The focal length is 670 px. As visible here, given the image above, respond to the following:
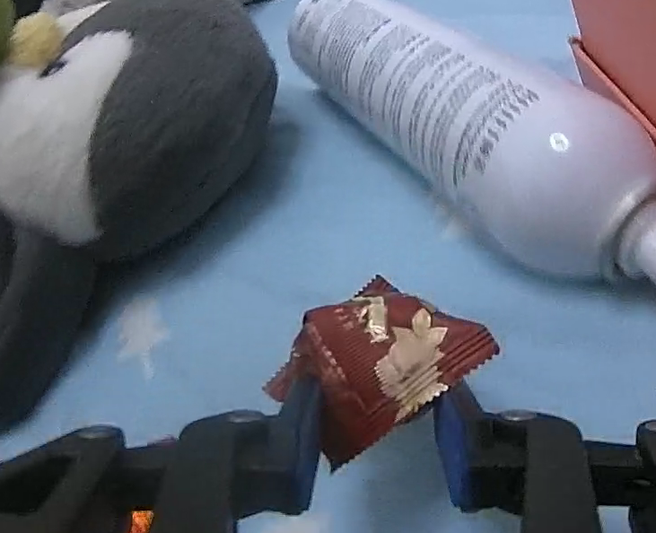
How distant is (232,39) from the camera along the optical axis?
0.921 feet

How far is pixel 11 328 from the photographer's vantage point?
0.259 meters

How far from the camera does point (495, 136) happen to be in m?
0.196

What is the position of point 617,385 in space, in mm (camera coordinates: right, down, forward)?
(80, 34, 172)

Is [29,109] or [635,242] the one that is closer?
[635,242]

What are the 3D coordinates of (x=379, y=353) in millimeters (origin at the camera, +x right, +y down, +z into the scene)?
(10, 18, 137)

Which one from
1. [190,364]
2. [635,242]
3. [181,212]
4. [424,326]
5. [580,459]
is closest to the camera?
[580,459]

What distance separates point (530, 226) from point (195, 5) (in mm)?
184

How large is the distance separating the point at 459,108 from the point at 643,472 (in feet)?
0.506

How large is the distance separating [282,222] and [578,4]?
0.499 ft

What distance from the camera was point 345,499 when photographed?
0.618 feet

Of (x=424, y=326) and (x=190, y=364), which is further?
(x=190, y=364)

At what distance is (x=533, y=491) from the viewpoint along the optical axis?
2.96 inches

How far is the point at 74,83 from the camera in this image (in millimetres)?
258

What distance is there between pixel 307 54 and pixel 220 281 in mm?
121

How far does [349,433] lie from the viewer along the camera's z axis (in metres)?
0.132

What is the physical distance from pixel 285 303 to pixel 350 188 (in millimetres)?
62

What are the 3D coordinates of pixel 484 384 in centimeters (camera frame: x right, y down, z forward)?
(4.6, 3.6, 19.4)

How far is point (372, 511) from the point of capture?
0.595 ft

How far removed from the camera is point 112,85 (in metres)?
0.256

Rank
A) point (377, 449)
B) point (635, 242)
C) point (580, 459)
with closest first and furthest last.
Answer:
point (580, 459) → point (635, 242) → point (377, 449)

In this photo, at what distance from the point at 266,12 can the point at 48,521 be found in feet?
1.468

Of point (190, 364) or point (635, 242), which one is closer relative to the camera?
point (635, 242)
